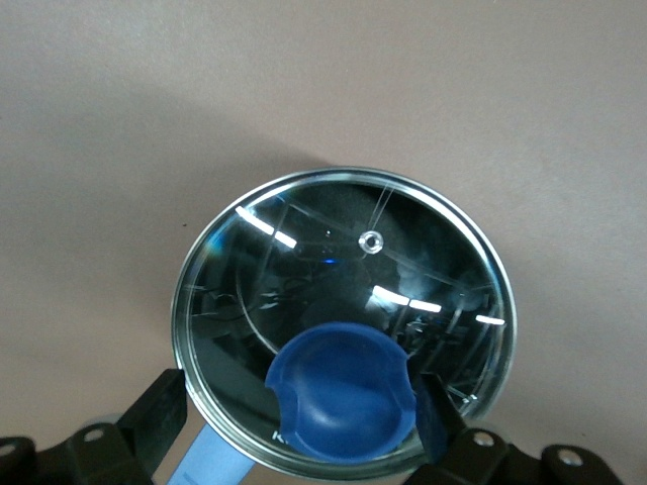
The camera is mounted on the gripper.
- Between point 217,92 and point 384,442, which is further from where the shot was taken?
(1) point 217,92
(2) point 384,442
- (1)
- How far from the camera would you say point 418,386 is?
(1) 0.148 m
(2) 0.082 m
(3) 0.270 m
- (1)
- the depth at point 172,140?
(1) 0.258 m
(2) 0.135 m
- (1)
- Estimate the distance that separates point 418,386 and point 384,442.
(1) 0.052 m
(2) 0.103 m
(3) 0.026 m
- (3)
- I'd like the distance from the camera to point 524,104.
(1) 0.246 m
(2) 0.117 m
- (1)
